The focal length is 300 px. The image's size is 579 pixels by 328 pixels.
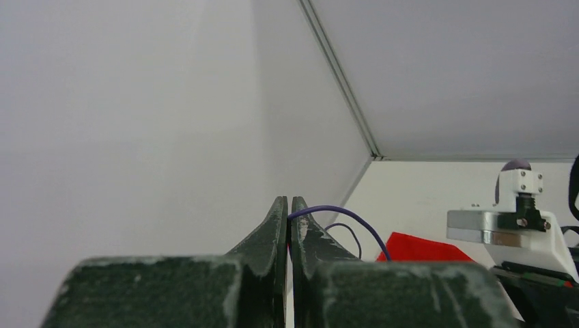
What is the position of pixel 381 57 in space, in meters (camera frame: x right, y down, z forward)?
(0.255, -0.316, 0.862)

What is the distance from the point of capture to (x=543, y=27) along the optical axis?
61.7 centimetres

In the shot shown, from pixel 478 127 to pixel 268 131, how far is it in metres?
0.601

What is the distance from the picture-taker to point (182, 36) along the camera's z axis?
620 millimetres

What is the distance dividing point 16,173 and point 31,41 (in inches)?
8.11

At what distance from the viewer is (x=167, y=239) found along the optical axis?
0.610 meters

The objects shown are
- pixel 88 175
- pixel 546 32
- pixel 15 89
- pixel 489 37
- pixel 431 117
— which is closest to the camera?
pixel 15 89

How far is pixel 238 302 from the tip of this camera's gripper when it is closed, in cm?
11.5

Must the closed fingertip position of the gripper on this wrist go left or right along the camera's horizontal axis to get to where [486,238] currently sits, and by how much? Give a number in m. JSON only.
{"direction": "right", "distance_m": 0.139}

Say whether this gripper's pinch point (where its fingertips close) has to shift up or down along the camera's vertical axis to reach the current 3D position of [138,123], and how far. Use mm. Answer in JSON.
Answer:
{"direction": "up", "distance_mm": 99}

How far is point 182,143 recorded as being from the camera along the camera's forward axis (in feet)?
2.063

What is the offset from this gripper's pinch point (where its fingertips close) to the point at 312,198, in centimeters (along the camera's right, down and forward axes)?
(5.8, 8.6, 77.1)

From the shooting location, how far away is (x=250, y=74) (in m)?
0.745

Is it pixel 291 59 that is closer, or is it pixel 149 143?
pixel 149 143

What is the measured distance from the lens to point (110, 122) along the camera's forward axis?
1.749 ft

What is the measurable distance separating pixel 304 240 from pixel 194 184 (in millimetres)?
604

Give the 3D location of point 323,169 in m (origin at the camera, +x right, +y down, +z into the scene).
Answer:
(0.095, 0.016, 0.948)

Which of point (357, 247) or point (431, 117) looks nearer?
point (357, 247)

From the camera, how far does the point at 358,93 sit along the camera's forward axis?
0.998 m

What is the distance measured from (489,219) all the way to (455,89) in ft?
2.356

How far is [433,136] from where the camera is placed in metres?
0.946

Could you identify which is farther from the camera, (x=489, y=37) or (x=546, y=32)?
(x=489, y=37)

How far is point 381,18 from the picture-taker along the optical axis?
0.787 meters

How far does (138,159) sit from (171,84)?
0.552 ft

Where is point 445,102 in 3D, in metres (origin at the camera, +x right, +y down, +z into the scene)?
(0.438, -0.180, 0.850)

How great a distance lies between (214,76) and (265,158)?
0.787 ft

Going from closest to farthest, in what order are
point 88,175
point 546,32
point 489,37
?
point 88,175 → point 546,32 → point 489,37
